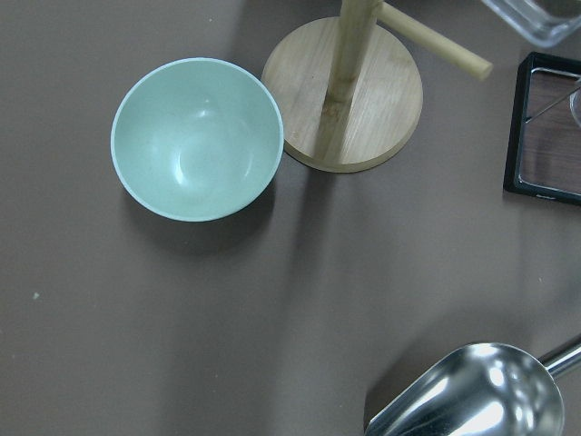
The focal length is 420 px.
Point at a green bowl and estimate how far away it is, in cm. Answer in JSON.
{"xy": [195, 136], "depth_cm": 37.7}
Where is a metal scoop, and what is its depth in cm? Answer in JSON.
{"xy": [471, 390], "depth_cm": 32.3}
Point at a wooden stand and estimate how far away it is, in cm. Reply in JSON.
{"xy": [354, 99], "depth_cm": 38.4}
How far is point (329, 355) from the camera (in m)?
0.354
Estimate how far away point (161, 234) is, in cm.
37.2
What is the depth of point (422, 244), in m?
0.372
